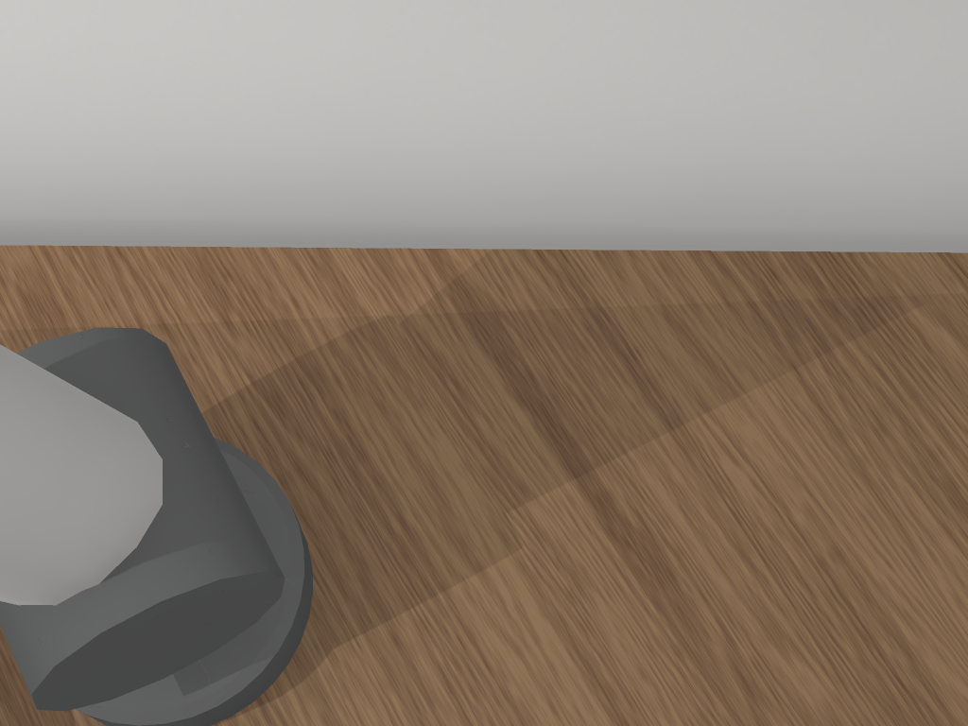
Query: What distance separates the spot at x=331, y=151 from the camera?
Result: 0.166 meters
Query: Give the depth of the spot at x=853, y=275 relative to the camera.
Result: 0.597 meters
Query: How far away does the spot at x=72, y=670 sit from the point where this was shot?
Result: 0.420 meters
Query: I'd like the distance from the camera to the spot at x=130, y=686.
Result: 0.466 meters
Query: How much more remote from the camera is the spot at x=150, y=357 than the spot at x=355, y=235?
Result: 0.269 meters
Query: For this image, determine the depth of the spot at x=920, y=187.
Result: 0.196 meters
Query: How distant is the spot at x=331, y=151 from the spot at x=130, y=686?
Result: 0.338 meters
